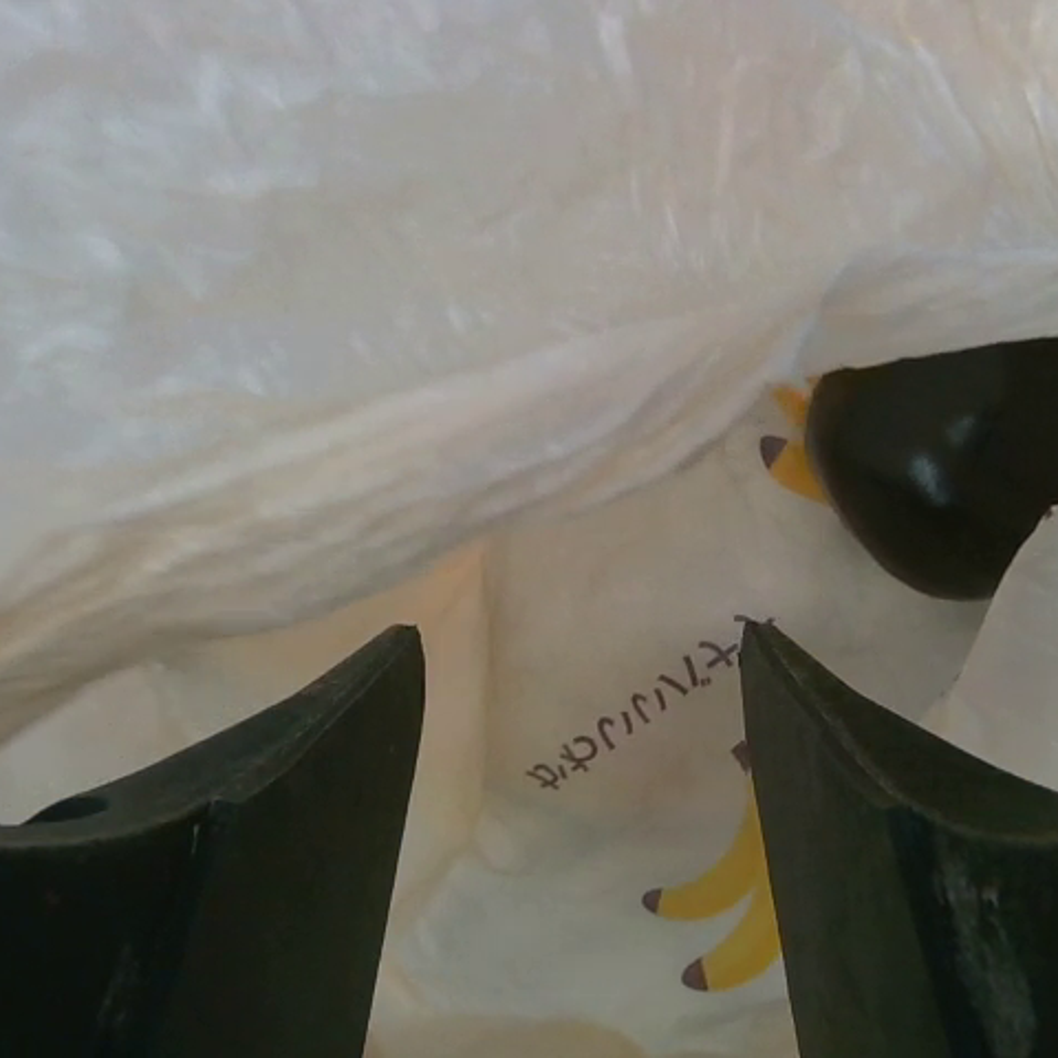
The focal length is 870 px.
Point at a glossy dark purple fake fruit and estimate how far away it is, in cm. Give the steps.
Location: (935, 452)
Opposite edges: (938, 355), (971, 597)
Size in pixels = √((971 - 938)² + (597 - 355)²) = 244 px
True size ≈ 5.0 cm
Distance = focal length × true size / size in pixels = 870 × 5.0 / 244 = 17.8 cm
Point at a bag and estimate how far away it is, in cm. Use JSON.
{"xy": [342, 320], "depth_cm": 24.0}
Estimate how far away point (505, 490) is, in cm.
23.5
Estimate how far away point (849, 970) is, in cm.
8.1
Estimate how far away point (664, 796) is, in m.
0.243
